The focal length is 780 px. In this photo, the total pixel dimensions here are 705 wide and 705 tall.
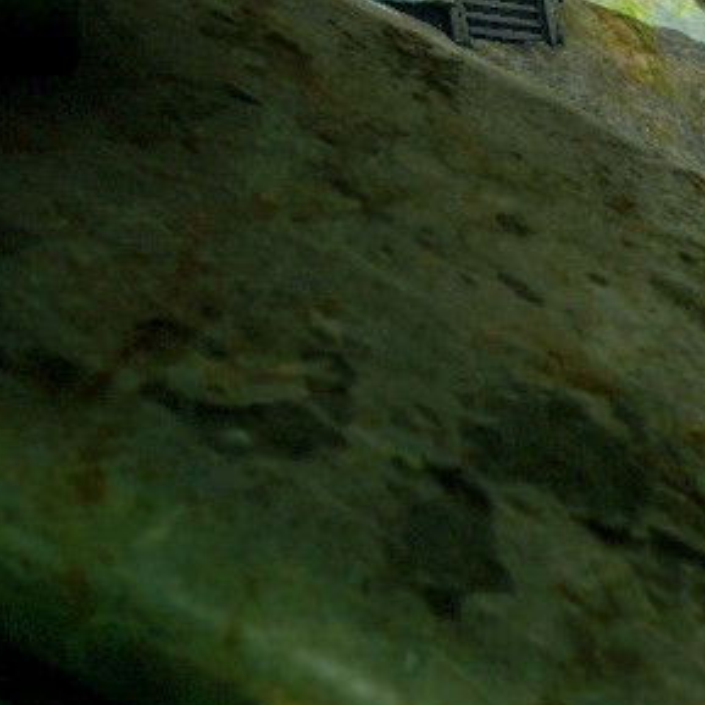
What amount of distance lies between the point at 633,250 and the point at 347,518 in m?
0.40

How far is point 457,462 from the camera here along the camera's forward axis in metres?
0.51

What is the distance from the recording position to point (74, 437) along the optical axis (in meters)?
0.47

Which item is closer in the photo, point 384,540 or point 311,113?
point 384,540

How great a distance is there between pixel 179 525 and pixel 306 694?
10cm

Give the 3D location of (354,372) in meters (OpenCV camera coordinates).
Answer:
(0.00, 0.01, 0.54)

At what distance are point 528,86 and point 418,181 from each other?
0.90 ft

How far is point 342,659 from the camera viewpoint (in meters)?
0.43

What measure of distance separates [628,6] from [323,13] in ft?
83.9

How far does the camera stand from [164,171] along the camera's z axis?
61 centimetres

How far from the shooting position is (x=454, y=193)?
689 mm

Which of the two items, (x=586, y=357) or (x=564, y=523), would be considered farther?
(x=586, y=357)

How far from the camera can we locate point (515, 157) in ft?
2.47

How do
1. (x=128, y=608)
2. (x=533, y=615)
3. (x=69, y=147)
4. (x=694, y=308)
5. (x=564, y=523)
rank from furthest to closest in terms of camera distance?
(x=694, y=308) > (x=69, y=147) > (x=564, y=523) > (x=533, y=615) > (x=128, y=608)

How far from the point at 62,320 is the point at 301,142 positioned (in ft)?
0.86

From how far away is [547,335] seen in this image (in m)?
0.61

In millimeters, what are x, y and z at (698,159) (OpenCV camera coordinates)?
(8855, -4864, 18366)

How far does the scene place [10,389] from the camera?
48 cm

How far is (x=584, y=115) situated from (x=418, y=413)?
0.50 m

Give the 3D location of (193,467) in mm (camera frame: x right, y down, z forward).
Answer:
(-82, 57, 472)

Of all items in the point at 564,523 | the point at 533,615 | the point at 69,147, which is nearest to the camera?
the point at 533,615

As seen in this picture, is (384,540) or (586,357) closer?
(384,540)

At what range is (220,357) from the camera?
1.71ft
